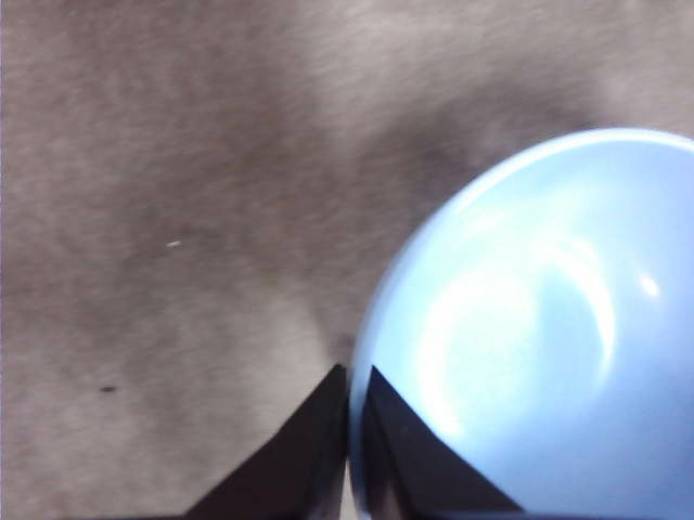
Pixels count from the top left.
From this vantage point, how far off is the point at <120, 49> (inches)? 6 in
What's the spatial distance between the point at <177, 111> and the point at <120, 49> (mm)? 23 mm
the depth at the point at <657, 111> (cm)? 19 cm
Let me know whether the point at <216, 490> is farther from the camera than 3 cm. yes
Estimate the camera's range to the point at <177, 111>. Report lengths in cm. 15 cm
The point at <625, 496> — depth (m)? 0.16 m
